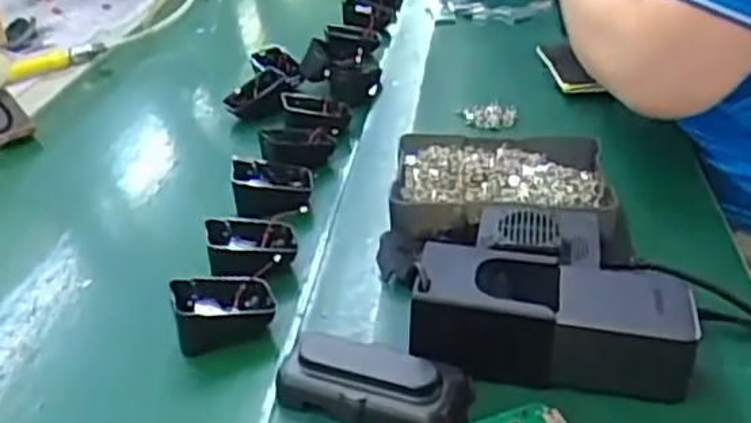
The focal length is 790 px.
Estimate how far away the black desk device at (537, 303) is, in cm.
49.7
